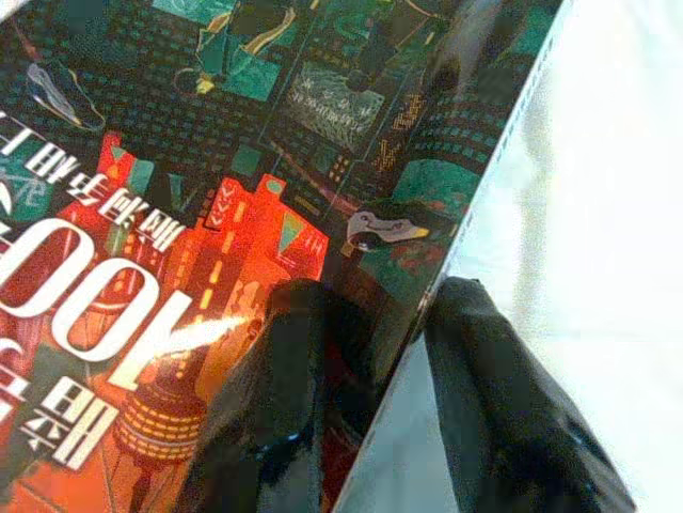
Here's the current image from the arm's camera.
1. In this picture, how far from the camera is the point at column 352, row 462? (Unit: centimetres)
8.3 cm
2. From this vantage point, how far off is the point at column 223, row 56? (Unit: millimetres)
119 mm
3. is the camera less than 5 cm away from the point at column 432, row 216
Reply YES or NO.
NO
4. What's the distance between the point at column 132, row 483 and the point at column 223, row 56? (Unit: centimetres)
10.7 cm
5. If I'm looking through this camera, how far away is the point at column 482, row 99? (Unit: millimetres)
87 mm
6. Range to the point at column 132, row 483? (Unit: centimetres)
9.4 cm
